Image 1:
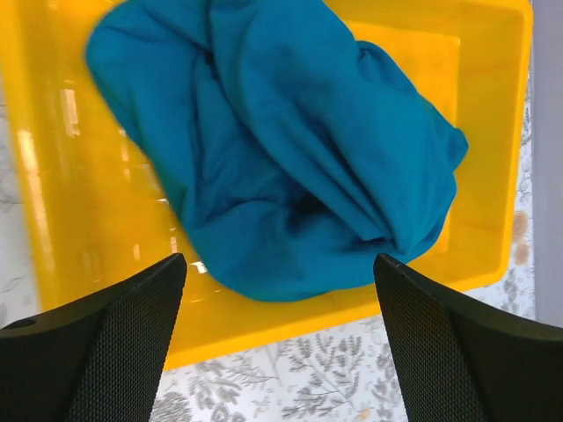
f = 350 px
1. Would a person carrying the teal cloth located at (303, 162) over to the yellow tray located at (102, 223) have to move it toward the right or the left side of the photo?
left
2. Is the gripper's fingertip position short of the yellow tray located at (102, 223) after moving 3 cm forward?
Yes.
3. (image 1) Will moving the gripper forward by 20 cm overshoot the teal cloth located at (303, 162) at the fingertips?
Yes.
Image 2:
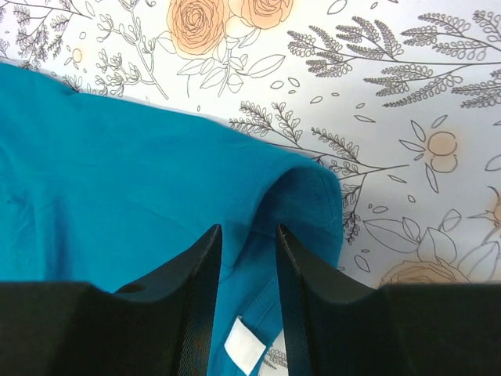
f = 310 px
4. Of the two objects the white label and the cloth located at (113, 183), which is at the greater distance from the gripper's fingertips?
cloth
